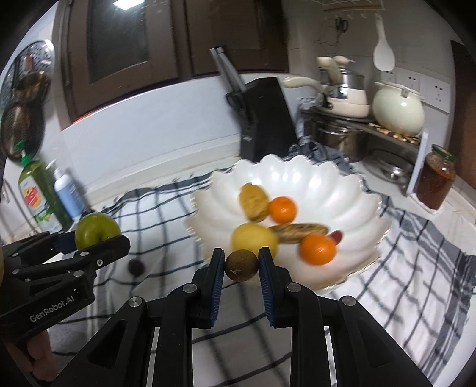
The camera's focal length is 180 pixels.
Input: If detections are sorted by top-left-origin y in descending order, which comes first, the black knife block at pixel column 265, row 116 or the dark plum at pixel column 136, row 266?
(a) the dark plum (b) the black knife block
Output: (a) the dark plum
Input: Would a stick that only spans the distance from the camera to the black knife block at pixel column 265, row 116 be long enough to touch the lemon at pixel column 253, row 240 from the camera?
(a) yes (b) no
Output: (a) yes
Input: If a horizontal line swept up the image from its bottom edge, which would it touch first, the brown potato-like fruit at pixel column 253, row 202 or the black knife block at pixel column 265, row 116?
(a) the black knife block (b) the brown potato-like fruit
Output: (b) the brown potato-like fruit
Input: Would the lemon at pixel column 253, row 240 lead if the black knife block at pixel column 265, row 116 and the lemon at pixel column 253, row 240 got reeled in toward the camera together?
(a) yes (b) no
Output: (a) yes
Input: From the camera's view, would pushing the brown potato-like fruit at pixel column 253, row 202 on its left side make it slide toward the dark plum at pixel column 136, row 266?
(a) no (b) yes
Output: (a) no
